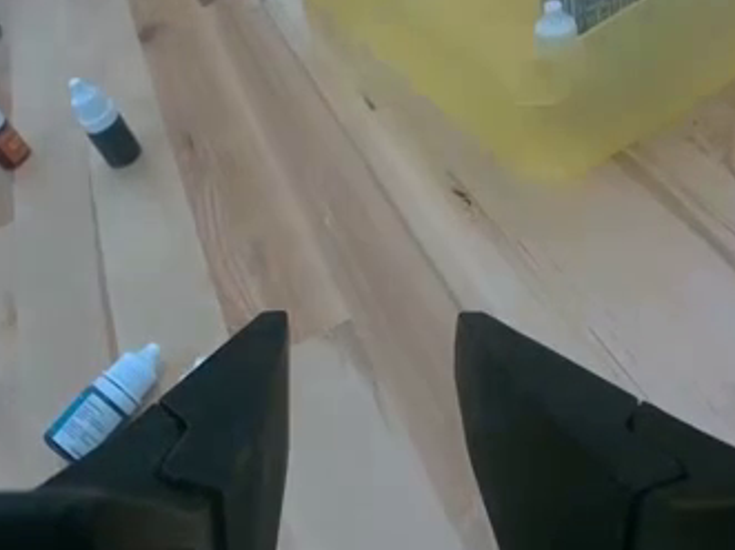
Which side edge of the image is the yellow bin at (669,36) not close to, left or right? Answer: Left.
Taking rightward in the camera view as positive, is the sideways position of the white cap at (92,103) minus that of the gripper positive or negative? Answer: Negative.
